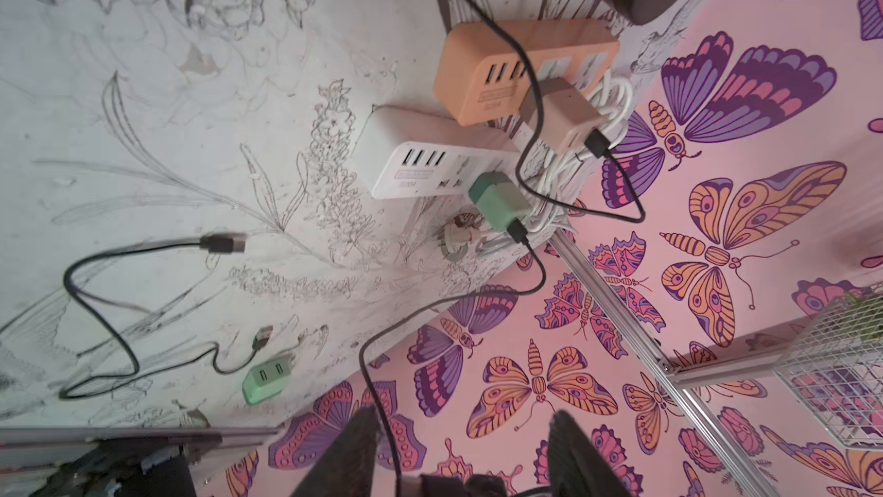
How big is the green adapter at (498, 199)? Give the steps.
Physical span ≈ 4.8 cm
Endpoints: (480, 175), (514, 220)
Span in pixels = √((514 - 480)² + (220 - 175)²) = 56 px
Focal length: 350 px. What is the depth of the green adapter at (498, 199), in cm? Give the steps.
Distance = focal length × physical span / span in pixels = 350 × 4.8 / 56 = 30.0 cm
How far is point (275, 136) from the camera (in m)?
0.193
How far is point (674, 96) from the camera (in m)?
0.503
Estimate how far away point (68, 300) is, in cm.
19.1
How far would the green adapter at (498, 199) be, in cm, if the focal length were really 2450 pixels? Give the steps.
Distance = focal length × physical span / span in pixels = 2450 × 4.8 / 56 = 210.0 cm
